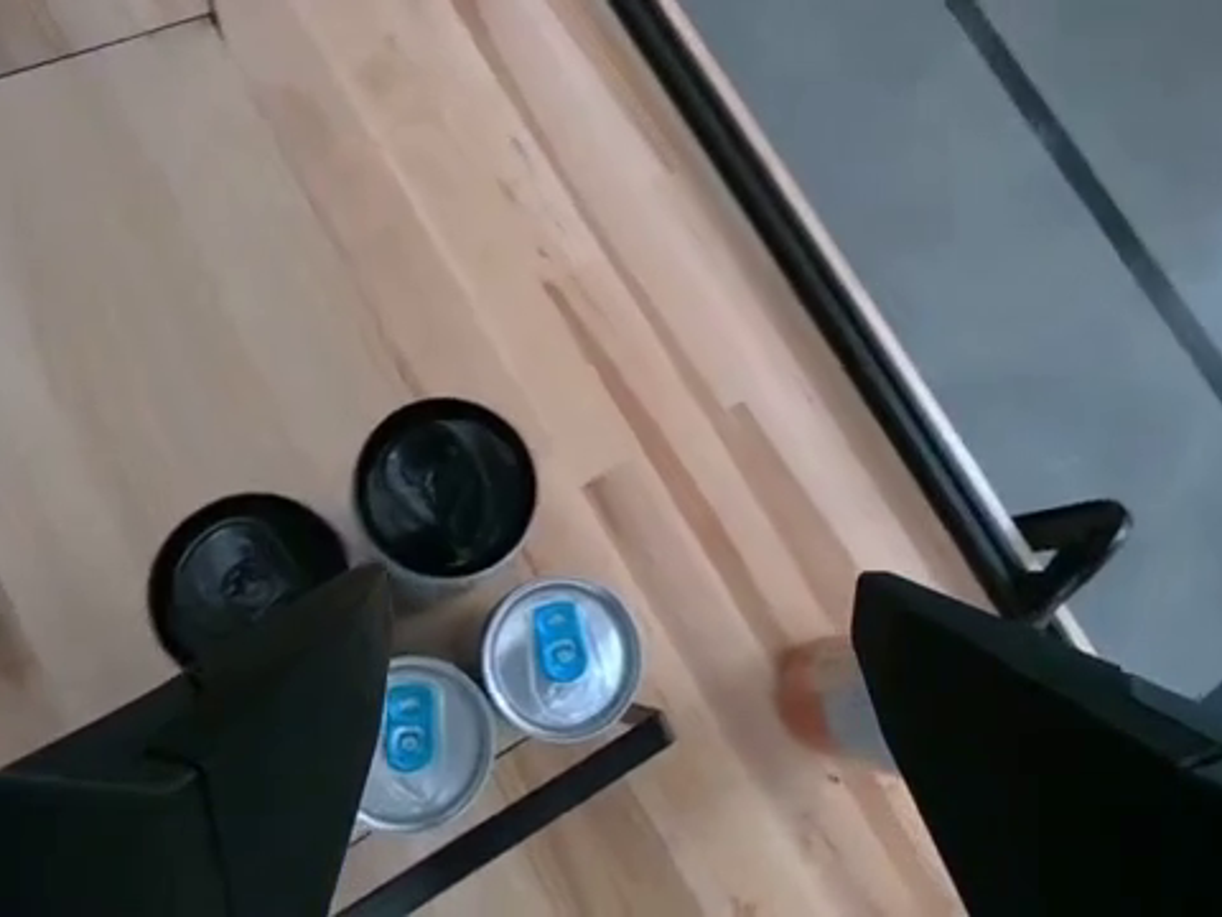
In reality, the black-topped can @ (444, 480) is 5.4 centimetres wide.
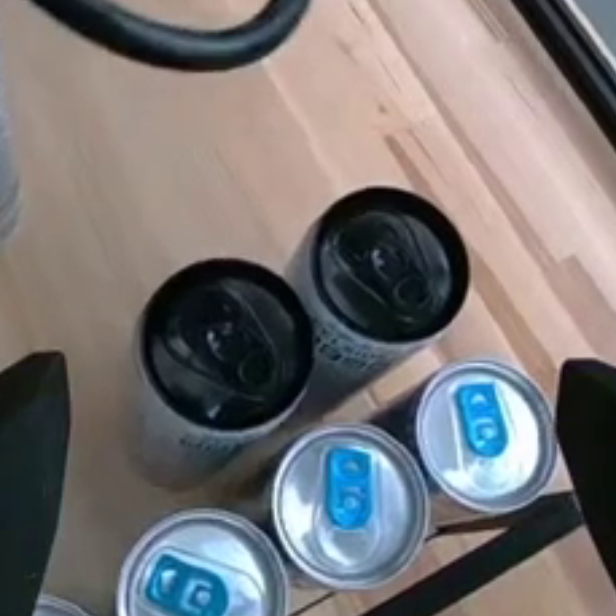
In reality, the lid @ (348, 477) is 5.0 centimetres wide.
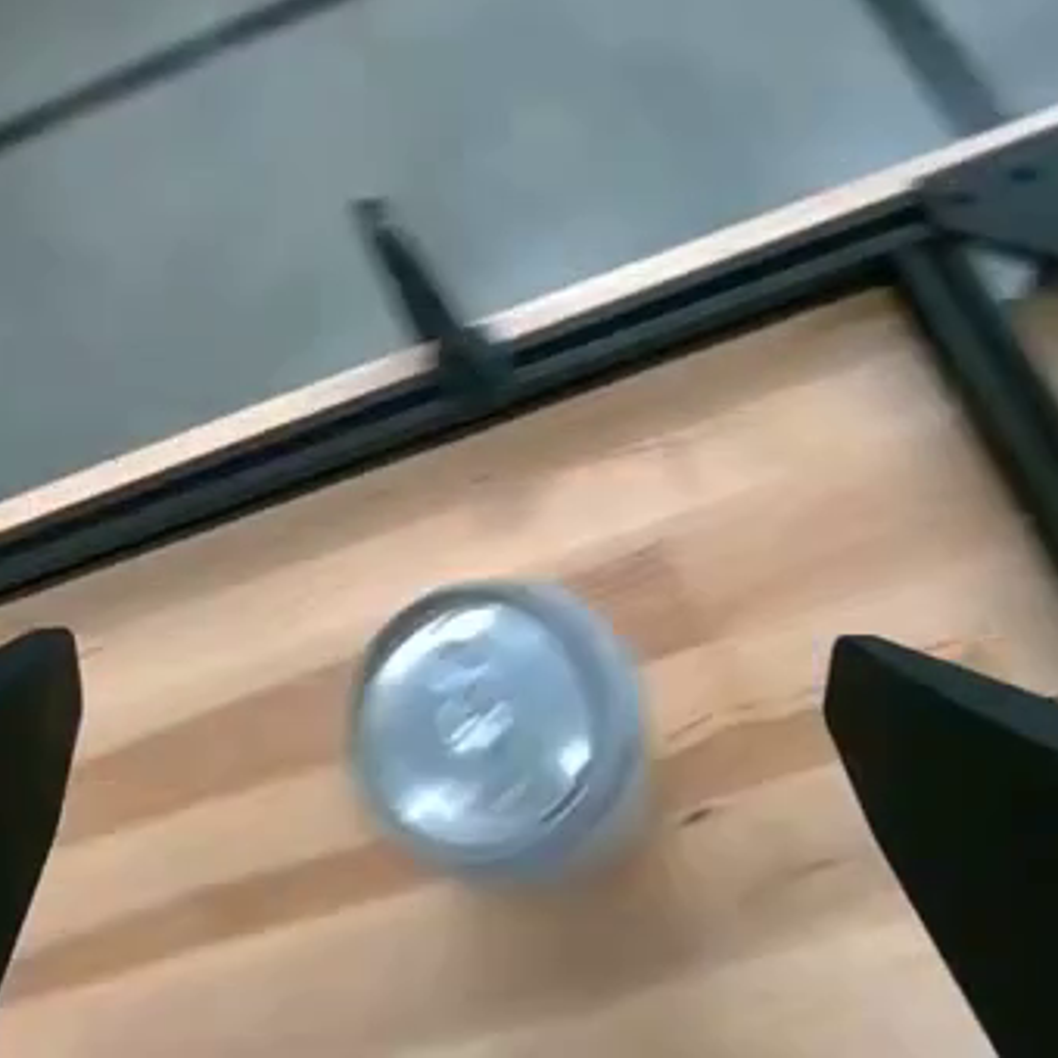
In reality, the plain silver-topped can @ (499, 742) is 6.0 centimetres wide.
